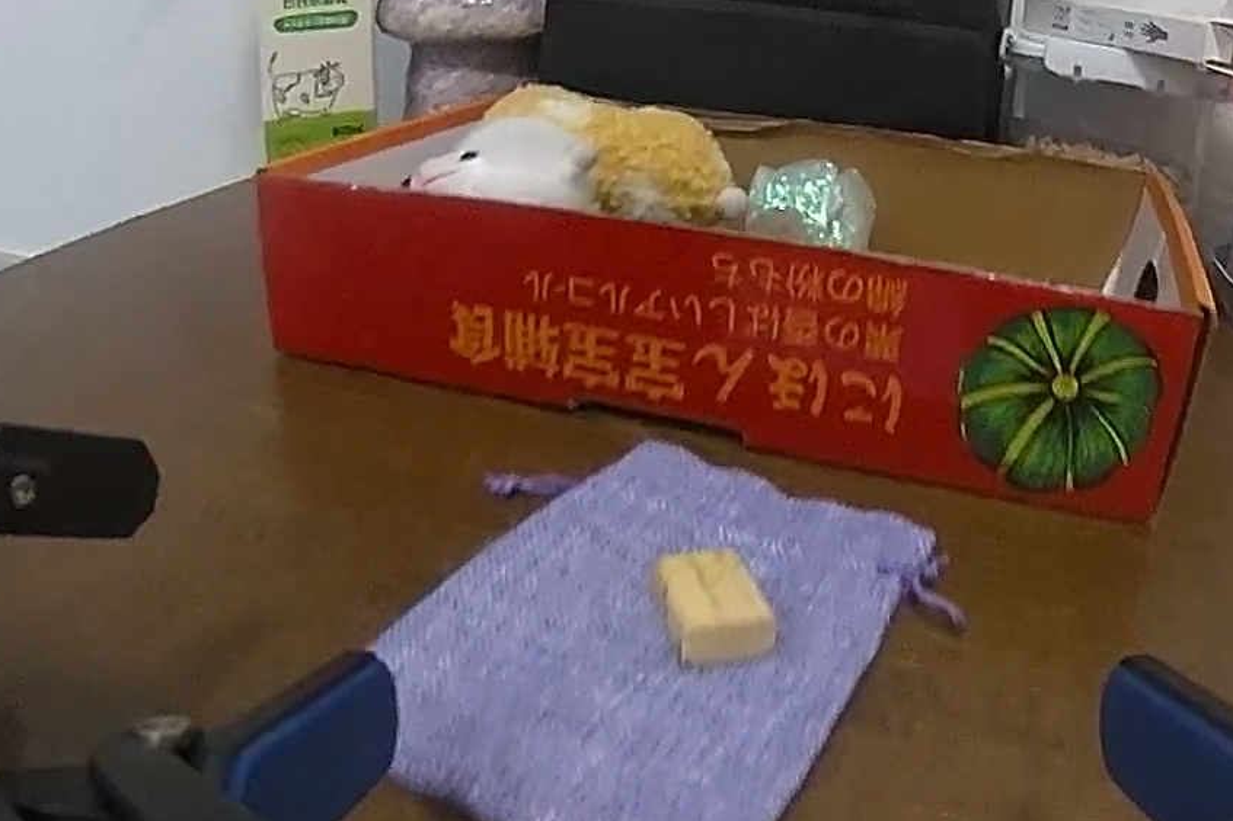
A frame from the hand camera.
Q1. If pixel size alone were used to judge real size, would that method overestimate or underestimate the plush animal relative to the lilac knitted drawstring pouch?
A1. Underestimate

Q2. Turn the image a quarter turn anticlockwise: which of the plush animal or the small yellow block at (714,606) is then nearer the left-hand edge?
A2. The plush animal

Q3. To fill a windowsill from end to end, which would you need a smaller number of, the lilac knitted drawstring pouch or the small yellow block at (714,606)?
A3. The lilac knitted drawstring pouch

